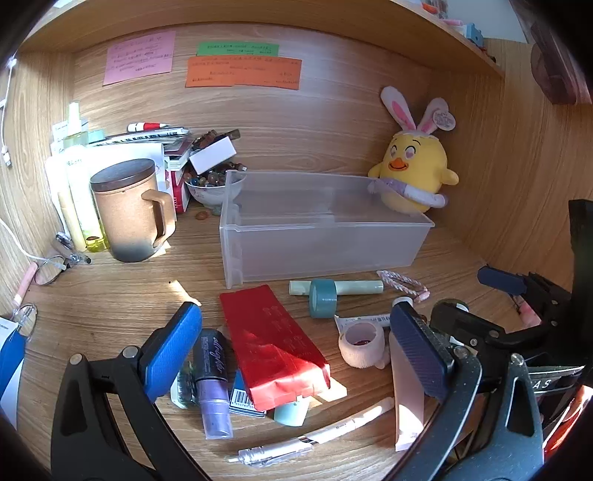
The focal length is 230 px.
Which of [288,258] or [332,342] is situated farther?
[288,258]

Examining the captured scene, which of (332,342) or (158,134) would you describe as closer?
(332,342)

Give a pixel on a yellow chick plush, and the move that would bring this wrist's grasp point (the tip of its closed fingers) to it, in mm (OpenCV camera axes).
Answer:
(411,174), offset (216, -156, 241)

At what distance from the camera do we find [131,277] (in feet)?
0.729

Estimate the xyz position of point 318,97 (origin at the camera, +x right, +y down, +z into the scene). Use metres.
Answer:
(0.046, -0.279, 0.384)

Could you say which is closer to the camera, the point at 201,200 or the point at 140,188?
the point at 140,188

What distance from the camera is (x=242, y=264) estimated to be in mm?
228

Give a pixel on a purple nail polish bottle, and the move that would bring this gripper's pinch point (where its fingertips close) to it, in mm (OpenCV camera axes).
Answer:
(213, 385), offset (-57, 68, -2)

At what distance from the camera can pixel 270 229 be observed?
20.7cm

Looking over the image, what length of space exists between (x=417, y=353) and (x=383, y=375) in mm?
124

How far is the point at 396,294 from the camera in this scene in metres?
0.253

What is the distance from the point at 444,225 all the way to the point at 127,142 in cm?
61.0

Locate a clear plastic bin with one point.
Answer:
(319, 237)

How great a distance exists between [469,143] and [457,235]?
7.88 inches

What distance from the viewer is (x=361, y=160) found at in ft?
1.590

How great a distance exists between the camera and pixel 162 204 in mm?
211

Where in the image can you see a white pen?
(315,437)

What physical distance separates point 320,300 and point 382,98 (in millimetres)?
445

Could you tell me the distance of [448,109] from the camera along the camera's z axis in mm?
354

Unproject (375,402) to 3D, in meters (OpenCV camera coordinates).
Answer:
(0.066, 0.135, 0.143)

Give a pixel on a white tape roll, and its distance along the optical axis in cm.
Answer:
(361,344), 17.1 cm

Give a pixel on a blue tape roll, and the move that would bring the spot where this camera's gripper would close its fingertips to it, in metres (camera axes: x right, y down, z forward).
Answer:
[323,298], offset (0.025, 0.018, 0.067)

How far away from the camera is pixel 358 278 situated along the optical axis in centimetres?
27.2
